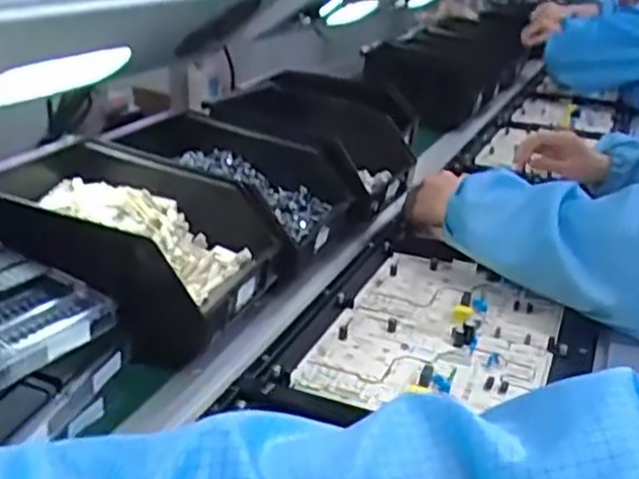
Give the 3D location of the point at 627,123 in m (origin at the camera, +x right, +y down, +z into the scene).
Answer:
(0.609, -0.229, 1.385)

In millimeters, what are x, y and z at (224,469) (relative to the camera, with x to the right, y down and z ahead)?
(-32, 79, 246)

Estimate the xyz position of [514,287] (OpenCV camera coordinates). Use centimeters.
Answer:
(19.8, 4.9, 71.8)

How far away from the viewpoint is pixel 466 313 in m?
0.67

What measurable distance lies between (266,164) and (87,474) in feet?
1.87

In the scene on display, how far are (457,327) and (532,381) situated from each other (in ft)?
0.29

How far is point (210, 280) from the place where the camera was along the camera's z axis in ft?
2.09

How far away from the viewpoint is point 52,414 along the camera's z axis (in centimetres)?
48.0

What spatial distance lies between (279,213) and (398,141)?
0.22m

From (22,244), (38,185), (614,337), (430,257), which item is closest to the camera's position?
(22,244)

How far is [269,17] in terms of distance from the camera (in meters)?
0.94

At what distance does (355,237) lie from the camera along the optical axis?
82.8cm

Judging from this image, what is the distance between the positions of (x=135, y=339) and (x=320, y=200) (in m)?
0.28

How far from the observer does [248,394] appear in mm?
551

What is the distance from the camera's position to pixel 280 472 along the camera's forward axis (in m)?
0.25

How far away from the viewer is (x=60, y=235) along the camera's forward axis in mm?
552

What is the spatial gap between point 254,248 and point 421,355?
183 mm

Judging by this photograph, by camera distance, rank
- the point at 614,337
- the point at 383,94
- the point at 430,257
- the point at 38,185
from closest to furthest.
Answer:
the point at 614,337
the point at 38,185
the point at 430,257
the point at 383,94

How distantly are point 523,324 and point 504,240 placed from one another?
8.7 cm

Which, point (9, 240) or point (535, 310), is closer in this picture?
point (9, 240)

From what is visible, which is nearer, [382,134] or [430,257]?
[430,257]

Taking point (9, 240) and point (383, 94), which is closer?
point (9, 240)

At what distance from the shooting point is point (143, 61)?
82.5cm
